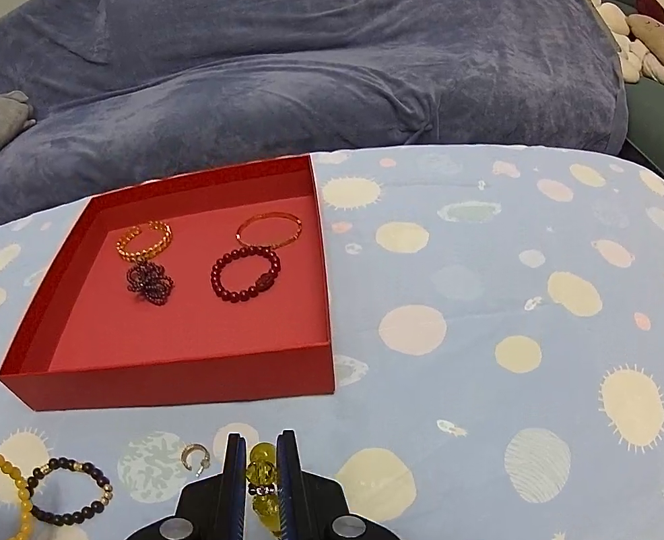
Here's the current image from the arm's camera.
does point (500, 105) sit further than 36 cm away from the lens
(yes/no) Yes
Distance from camera: which is greater, point (149, 507) or point (509, 126)? Point (509, 126)
Seen from the camera, which is farther off, point (172, 143) or point (27, 470)? Point (172, 143)
From where this photo was taken, how far away is point (44, 56) in cm? 112 cm
Let me check the distance from point (100, 31) to point (149, 507). (in cm) 149 cm
Estimate depth: point (100, 31). (in cm) 110 cm
